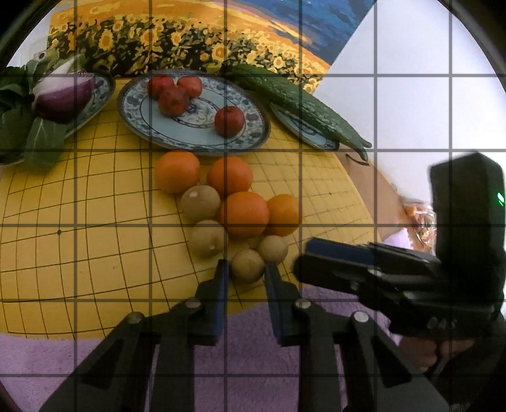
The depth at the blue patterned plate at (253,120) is 219 millimetres.
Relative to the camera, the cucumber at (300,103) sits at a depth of 241 millimetres.
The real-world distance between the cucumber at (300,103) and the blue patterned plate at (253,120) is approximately 89 millimetres.
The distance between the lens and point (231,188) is 136 millimetres.
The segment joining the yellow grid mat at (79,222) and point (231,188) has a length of 116 millimetres.
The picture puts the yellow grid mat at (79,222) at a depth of 99 millimetres.
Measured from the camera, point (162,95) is 151 millimetres away.
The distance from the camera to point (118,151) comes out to 135 millimetres.
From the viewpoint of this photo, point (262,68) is 229 millimetres away.
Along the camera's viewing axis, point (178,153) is 127 millimetres out.
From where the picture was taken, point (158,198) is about 134 millimetres away.
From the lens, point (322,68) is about 280 millimetres away.
